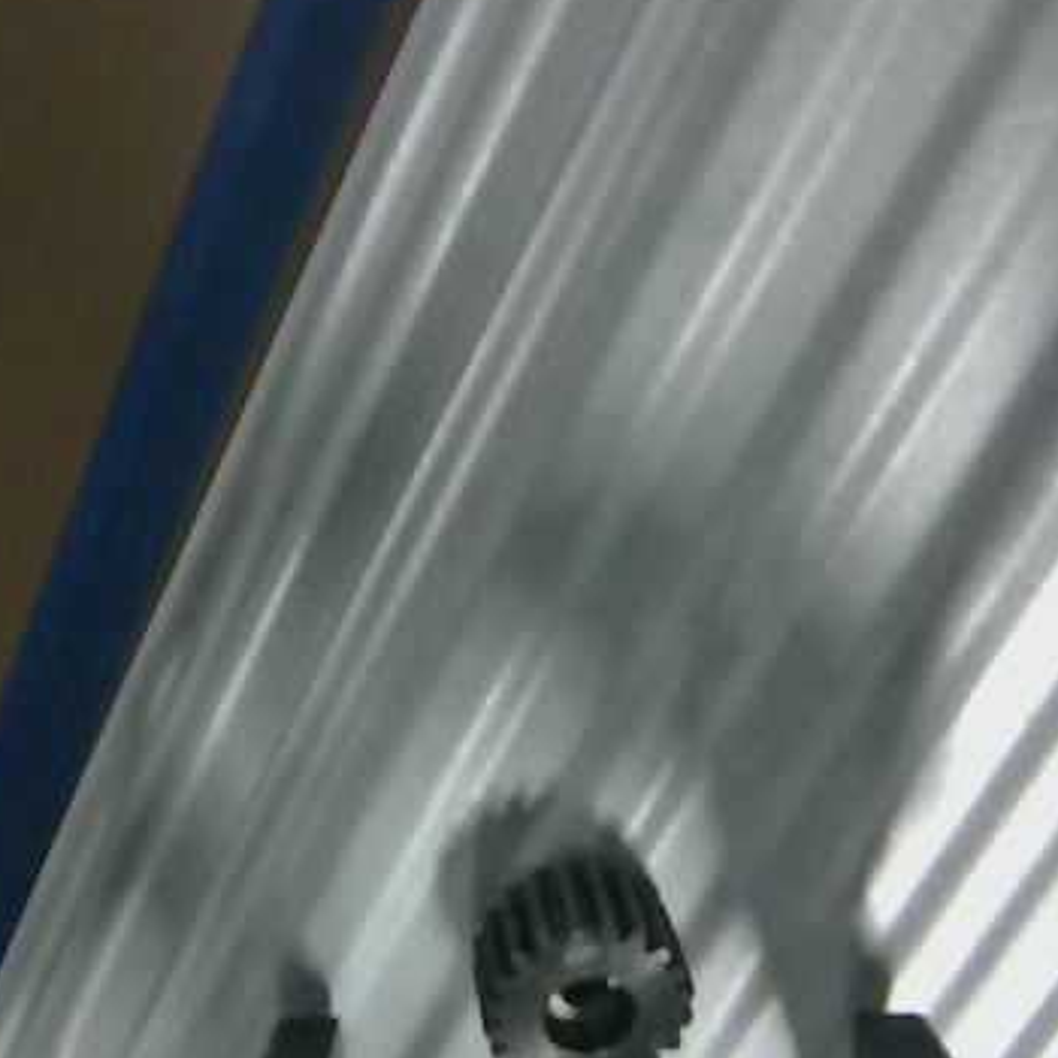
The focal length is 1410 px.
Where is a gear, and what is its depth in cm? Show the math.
Position in the image: (584, 977)
Opposite edges: (481, 1010), (676, 937)
Apparent span = √((676 - 481)² + (1010 - 937)²) = 208 px
Real span ≈ 2.1 cm
Depth = focal length · real span / apparent span = 1410 · 2.1 / 208 = 14.2 cm
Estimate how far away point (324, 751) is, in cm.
14.3
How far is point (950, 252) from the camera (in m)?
0.126
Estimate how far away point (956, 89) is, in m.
0.122
